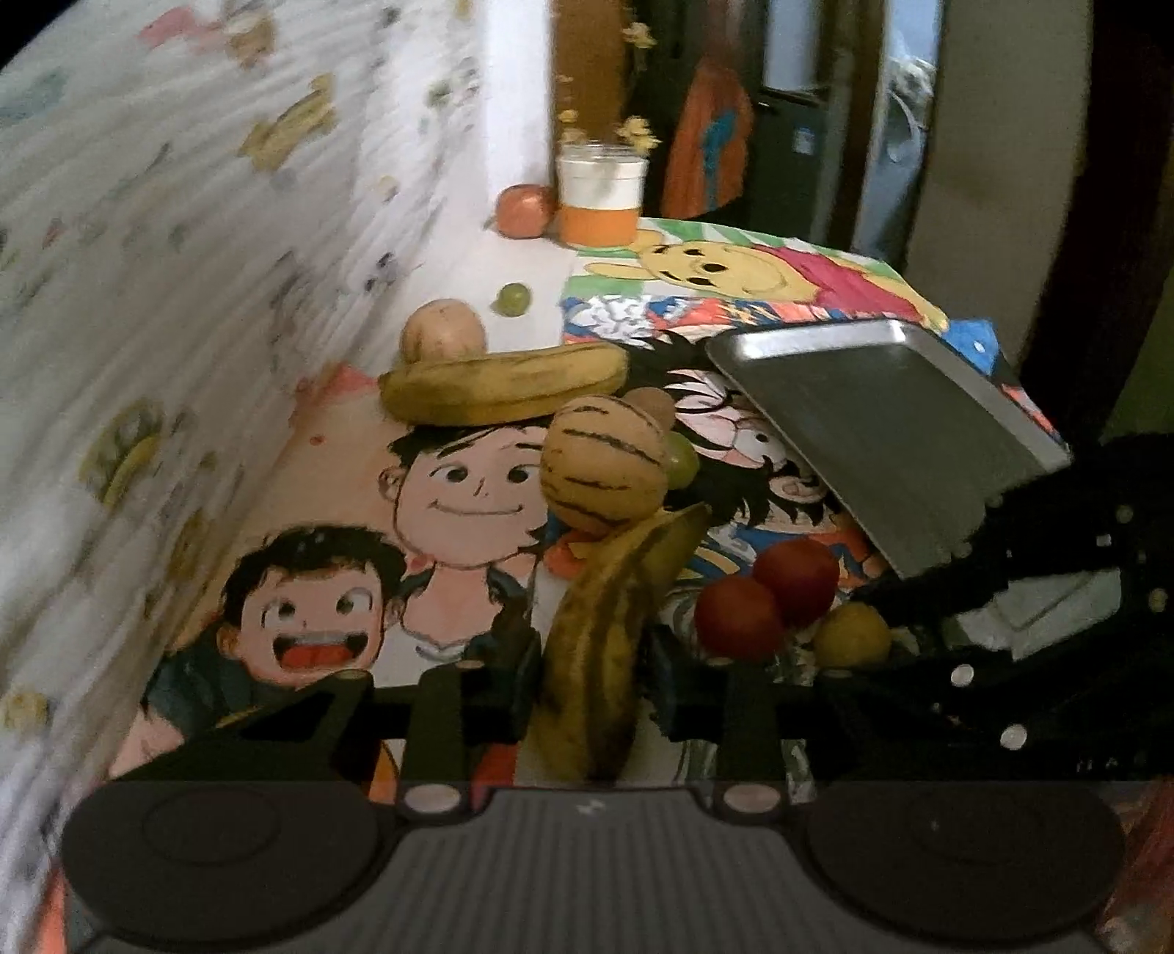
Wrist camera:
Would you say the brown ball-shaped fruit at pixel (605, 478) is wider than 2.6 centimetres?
Yes.
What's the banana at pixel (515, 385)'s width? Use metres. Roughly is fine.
Best guess: 0.03 metres.
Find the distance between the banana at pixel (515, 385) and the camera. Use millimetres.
It's 254 millimetres away.
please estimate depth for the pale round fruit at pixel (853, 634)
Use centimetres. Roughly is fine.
Roughly 16 centimetres.
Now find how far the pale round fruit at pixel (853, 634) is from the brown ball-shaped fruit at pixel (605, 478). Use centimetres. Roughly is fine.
Approximately 10 centimetres.
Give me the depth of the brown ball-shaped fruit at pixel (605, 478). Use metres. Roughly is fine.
Roughly 0.18 metres from the viewpoint.
